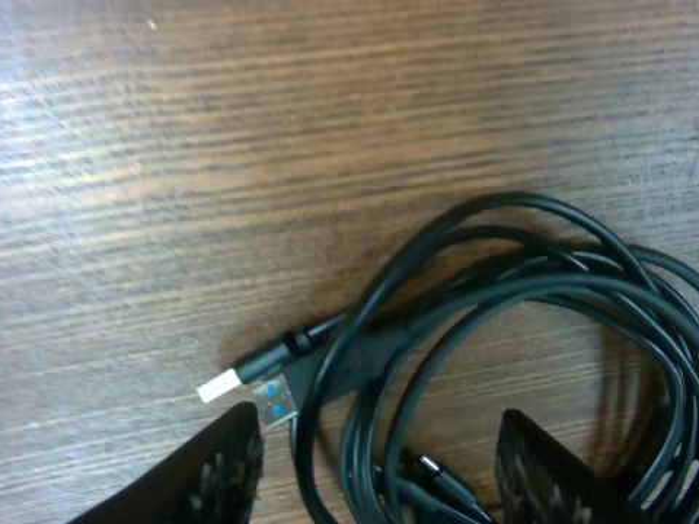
<question>What's the depth to pixel x=262, y=274 (cm)? Round it.</question>
<answer>13</answer>
<question>the camera and pixel x=482, y=415 more than 30 cm apart?</question>
<answer>No</answer>
<question>Depth reading at pixel x=587, y=165 (cm)? Round it.</question>
<answer>13</answer>
<question>Pixel x=513, y=309 is how far from the camera (cm)? Round it.</question>
<answer>14</answer>
<question>Is pixel x=490, y=108 at less than 5.1 cm from the camera?</question>
<answer>No</answer>
